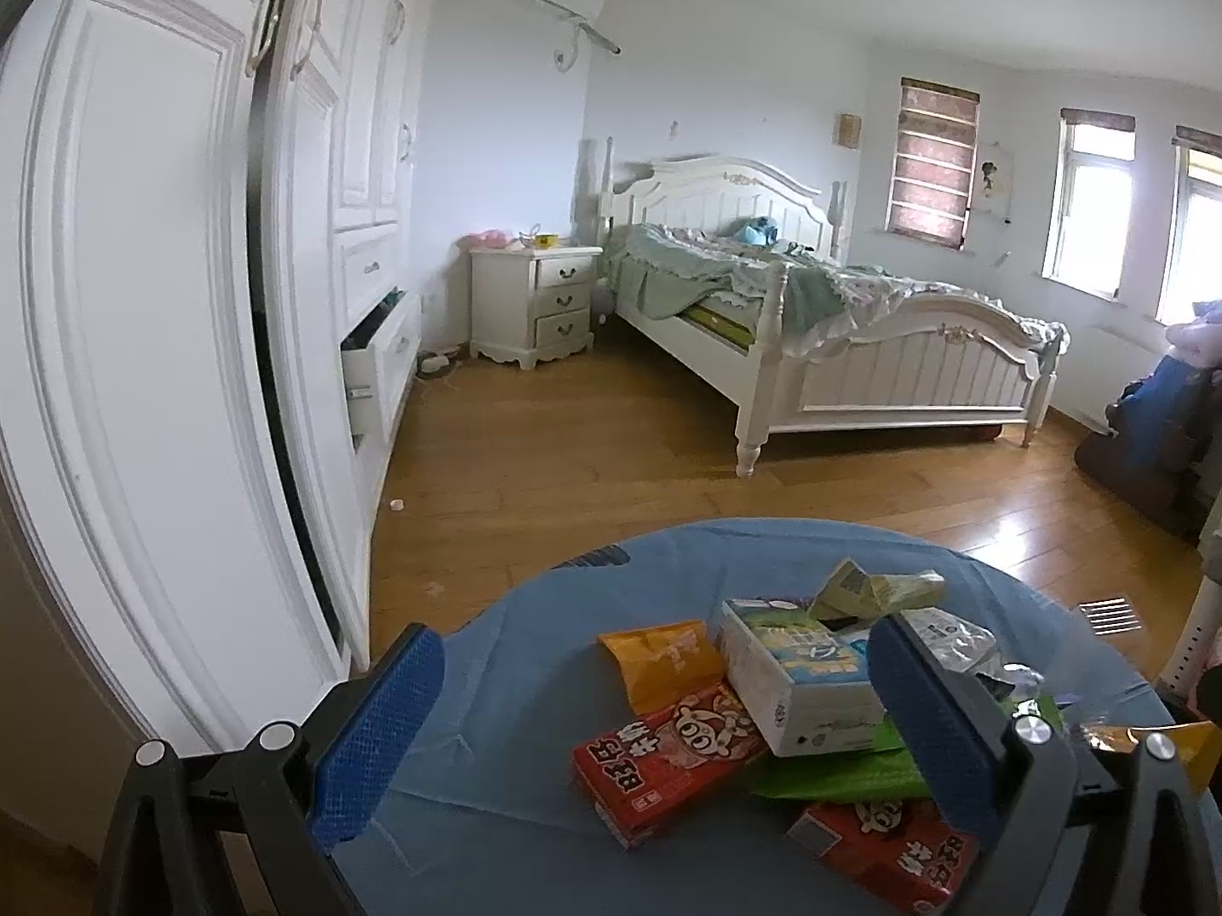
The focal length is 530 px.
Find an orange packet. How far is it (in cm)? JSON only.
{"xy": [660, 660], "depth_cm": 28.0}
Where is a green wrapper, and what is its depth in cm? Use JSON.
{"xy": [830, 775], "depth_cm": 19.9}
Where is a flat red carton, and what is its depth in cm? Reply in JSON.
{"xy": [668, 758], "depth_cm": 21.6}
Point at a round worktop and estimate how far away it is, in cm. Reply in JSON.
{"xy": [515, 873], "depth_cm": 17.4}
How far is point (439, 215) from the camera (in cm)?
225.6
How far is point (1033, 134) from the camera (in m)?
2.534
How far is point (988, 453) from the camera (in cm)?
225.7
